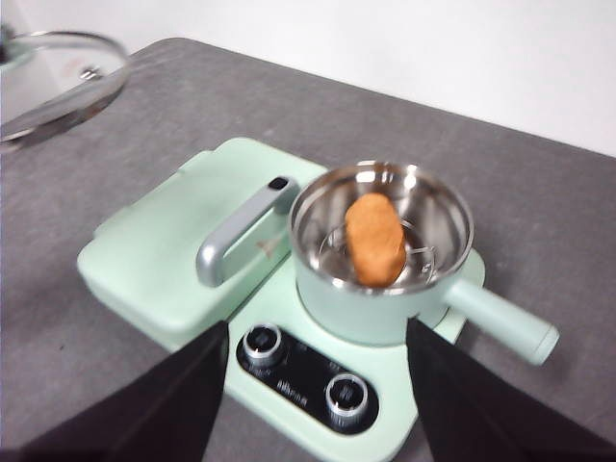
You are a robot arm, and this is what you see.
Find the distance between the spot at pixel (186, 87) and the camera. 83.2 centimeters
Give the depth of the spot at pixel (95, 343) relative to the camera. 46.5 centimeters
What's the depth of the steel handle at (241, 231) in this frame? 39.4 centimeters
In three-dimensional space, how far apart are the steel handle at (241, 231) and the orange-brown potato at (373, 239)? 12.1 centimeters
Quick one: depth of the orange-brown potato at (373, 239)? 36.3 centimeters
